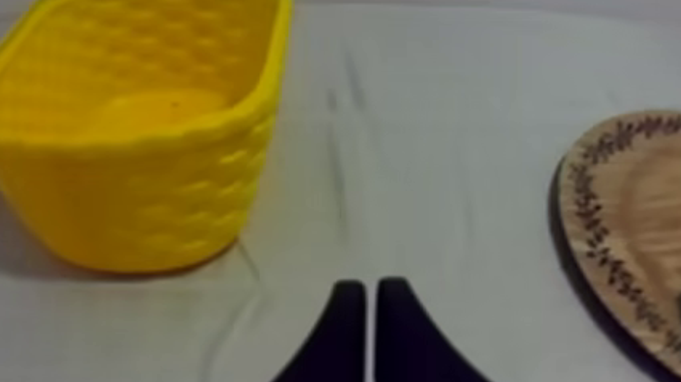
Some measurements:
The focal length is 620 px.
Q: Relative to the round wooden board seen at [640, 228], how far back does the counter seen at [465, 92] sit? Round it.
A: 16 centimetres.
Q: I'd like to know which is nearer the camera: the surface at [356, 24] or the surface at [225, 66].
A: The surface at [225, 66].
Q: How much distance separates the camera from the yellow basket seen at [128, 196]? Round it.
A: 33 centimetres.
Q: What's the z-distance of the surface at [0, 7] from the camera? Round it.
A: 69 centimetres.
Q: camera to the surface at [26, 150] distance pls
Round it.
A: 30 centimetres.
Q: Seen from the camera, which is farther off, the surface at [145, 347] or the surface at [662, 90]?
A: The surface at [662, 90].
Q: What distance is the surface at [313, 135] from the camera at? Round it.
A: 51 centimetres.
